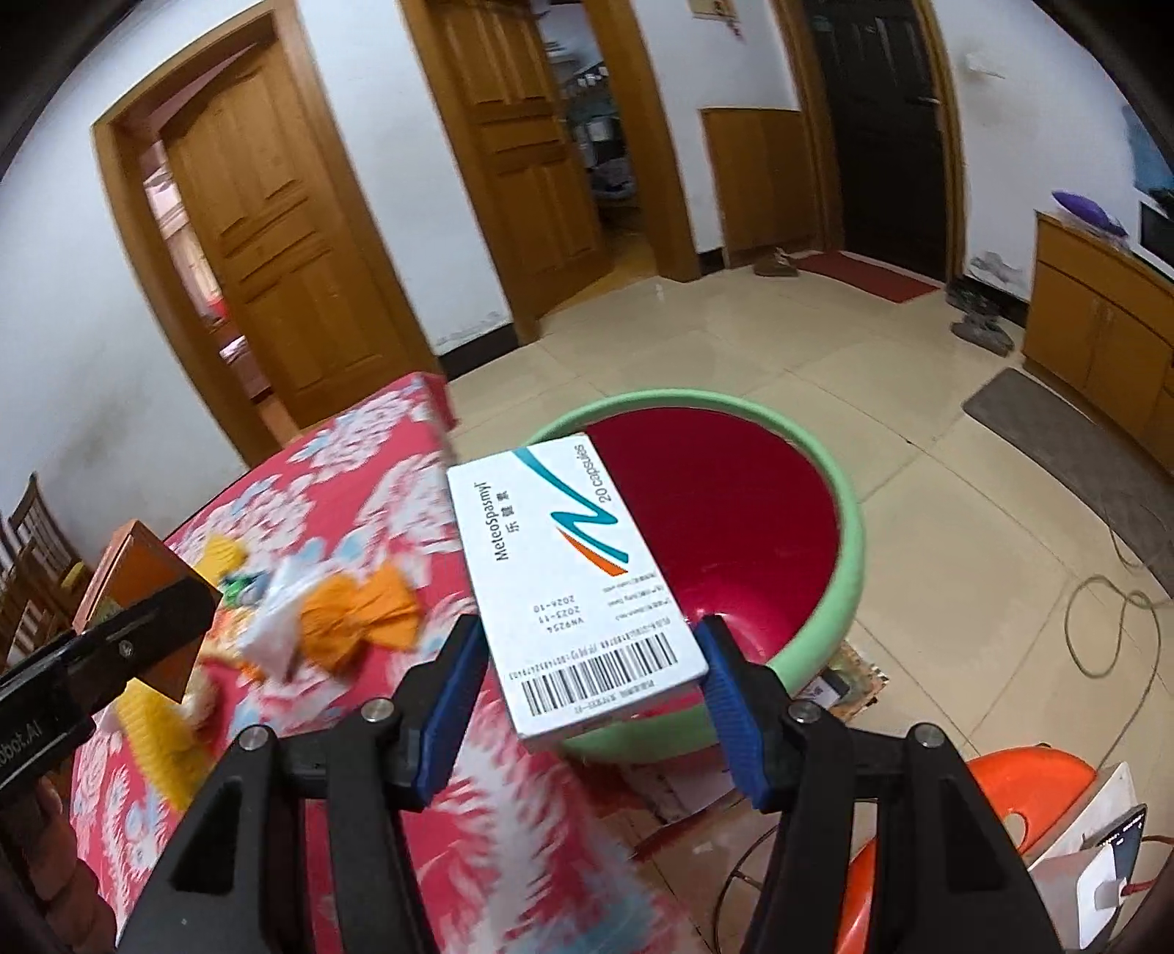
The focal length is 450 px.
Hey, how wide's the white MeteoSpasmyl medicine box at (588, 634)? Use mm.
That'd be about 47 millimeters.
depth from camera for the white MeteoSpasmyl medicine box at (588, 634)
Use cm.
Looks like 10.6 centimeters.
